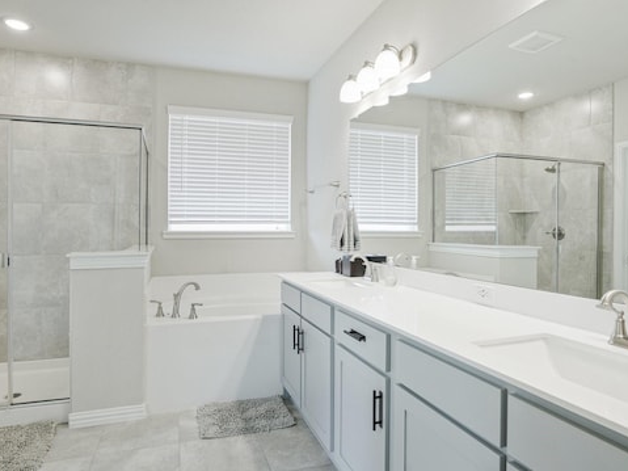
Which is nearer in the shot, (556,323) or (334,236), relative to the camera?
(556,323)

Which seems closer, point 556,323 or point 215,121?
point 556,323

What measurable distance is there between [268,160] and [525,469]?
3.35 m

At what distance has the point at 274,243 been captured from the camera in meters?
3.95

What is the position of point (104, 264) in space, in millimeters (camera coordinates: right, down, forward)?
(-1288, 177, 2531)

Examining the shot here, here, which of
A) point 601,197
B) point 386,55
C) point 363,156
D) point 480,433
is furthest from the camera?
point 363,156

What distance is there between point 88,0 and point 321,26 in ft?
4.93

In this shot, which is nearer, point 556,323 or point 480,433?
point 480,433

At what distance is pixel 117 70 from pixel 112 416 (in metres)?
2.75

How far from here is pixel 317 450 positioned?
7.38 feet

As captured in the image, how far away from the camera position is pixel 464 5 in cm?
190

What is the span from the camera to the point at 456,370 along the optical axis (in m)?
1.14

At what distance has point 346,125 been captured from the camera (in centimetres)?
306

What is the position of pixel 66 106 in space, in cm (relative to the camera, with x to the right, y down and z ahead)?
(-206, -107, 343)

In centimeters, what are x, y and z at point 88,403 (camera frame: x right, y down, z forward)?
(-138, 103, 252)

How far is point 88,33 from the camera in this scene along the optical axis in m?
3.02

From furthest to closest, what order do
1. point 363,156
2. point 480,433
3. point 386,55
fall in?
point 363,156 → point 386,55 → point 480,433

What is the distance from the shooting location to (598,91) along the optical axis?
4.46 ft

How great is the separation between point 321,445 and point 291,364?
623 millimetres

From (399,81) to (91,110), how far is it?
8.58 ft

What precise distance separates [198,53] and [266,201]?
1.38 m

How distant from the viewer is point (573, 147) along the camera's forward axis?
4.70 ft

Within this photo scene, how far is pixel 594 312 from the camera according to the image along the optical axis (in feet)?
4.42
